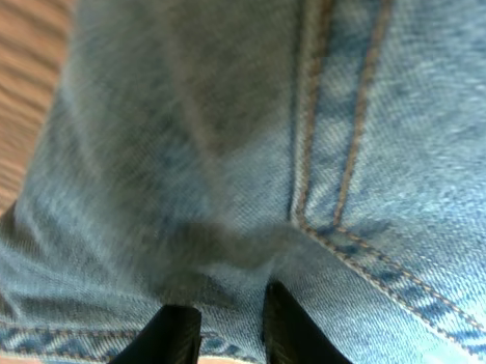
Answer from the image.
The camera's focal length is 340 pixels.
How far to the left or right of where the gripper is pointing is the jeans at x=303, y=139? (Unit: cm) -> Right: 1.7 cm
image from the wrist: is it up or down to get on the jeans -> Up
